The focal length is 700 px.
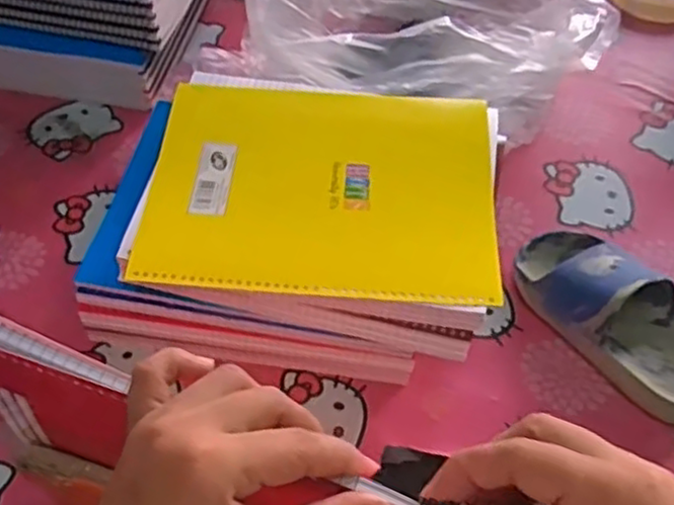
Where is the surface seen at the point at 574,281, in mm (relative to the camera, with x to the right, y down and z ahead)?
(177, 23, 542)

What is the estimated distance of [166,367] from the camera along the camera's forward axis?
0.29 meters

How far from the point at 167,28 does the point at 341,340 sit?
1.158 feet

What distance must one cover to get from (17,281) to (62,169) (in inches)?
5.10

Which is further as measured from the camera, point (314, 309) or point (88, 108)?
point (88, 108)

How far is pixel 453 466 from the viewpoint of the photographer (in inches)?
10.70

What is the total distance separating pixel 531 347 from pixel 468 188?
136 mm

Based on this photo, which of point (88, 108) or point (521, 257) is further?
point (88, 108)

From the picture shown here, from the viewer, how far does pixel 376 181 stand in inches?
20.74

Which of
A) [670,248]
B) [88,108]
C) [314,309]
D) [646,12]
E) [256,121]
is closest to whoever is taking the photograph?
[314,309]

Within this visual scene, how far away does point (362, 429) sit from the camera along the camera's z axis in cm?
50.6

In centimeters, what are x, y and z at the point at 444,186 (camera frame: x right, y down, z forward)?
(7.8, -4.7, 52.6)

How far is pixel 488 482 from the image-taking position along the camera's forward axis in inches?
10.35

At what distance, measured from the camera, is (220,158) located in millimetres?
535

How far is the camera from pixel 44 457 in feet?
1.20

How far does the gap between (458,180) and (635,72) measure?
1.140 ft

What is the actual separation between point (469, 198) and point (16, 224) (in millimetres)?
386

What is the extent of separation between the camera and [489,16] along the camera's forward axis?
0.78m

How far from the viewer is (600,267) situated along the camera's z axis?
544mm

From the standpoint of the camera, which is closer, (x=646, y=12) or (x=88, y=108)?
(x=88, y=108)

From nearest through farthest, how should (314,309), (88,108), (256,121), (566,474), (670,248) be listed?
1. (566,474)
2. (314,309)
3. (256,121)
4. (670,248)
5. (88,108)

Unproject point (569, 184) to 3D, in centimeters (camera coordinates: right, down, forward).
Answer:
(20.9, -6.0, 66.2)

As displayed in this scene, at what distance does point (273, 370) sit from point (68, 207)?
249mm
